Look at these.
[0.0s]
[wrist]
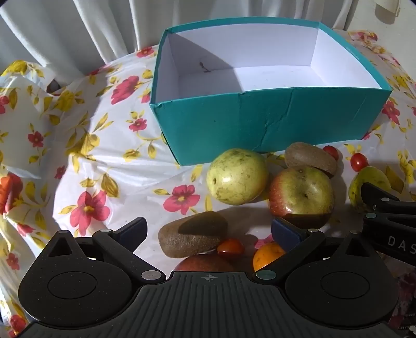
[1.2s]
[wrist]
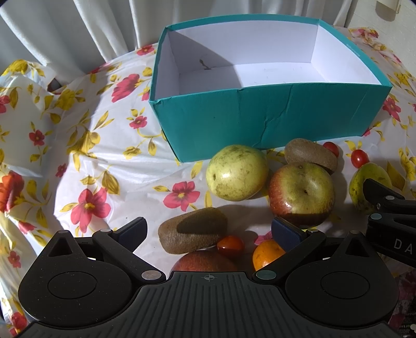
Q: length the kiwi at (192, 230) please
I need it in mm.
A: roughly 70 millimeters
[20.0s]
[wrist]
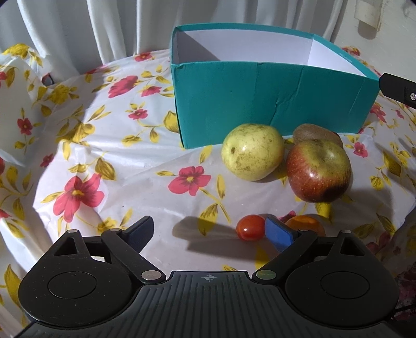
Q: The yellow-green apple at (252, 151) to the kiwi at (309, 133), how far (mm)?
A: roughly 90 millimeters
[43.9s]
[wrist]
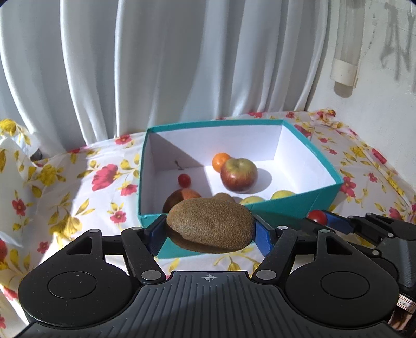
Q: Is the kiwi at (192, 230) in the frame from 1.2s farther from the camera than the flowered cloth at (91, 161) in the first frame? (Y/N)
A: N
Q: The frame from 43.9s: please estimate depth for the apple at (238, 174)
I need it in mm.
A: roughly 333 millimeters
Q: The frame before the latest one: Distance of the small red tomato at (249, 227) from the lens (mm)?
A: roughly 159 millimeters
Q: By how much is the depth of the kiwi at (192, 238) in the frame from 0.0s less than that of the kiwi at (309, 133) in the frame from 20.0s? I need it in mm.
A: 30 millimeters
